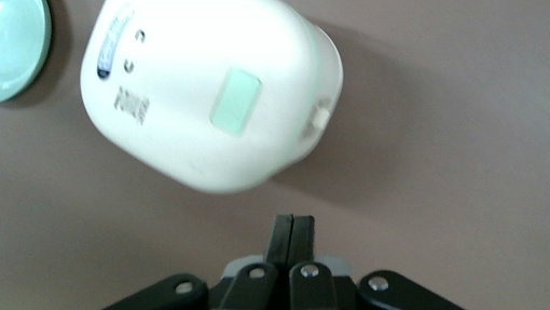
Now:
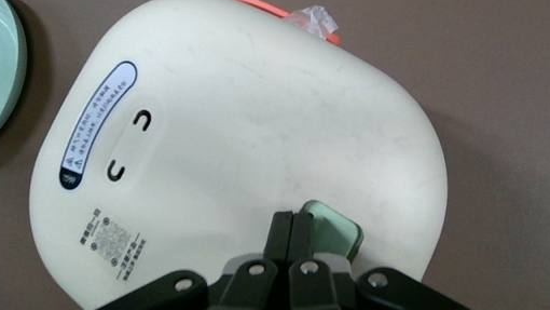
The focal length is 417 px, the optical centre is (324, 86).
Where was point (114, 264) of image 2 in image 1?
[134, 116]
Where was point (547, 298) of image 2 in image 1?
[425, 148]
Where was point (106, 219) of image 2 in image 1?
[126, 93]
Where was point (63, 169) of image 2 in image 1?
[98, 69]
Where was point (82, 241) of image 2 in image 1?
[115, 106]
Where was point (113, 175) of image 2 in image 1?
[127, 68]
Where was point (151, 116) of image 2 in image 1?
[144, 33]
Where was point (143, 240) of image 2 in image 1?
[148, 101]
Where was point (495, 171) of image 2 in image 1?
[390, 67]
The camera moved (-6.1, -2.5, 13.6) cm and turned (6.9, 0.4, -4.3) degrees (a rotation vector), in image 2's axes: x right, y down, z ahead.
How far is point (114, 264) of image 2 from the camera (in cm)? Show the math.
Same point in image 1: (134, 116)
Lens distortion: small
Corrected for the turn = (134, 116) rotated by (-6.9, -0.4, 4.3) degrees = (124, 152)
Disparity in y = 152 - 264 = -112 px
Pixels from centre = 152 - 86 = 66 px
Depth = (focal length * move down - pixels from centre * move ahead) / disparity = (417 * (-2.5) - 66 * 13.6) / (-112) = (-1042.5 - 897.6) / (-112) = -1940.1 / (-112) = 17.3 cm
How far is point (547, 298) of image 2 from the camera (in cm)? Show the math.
Same point in image 1: (425, 148)
Lens distortion: small
Corrected for the turn = (425, 148) rotated by (-6.9, -0.4, 4.3) degrees = (418, 208)
Disparity in x = 418 - 547 = -129 px
Pixels from centre = 418 - 324 = 94 px
Depth = (focal length * move right - pixels from centre * move ahead) / disparity = (417 * (-6.1) - 94 * 13.6) / (-129) = (-2543.7 - 1278.4) / (-129) = -3822.1 / (-129) = 29.6 cm
